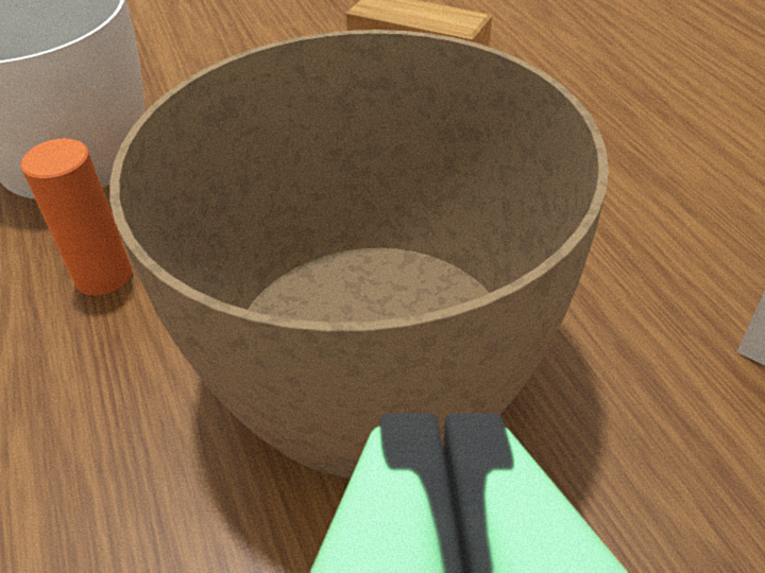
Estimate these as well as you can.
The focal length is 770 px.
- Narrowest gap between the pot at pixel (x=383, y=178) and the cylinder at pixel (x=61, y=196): 3.7 centimeters
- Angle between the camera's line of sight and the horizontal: 46 deg
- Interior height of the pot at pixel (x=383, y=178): 7.2 centimeters
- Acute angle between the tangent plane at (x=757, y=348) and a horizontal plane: 90 deg
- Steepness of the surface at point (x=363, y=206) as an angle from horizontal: 74 deg
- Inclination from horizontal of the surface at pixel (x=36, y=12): 86 deg
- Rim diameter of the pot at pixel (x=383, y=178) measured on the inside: 11.1 centimeters
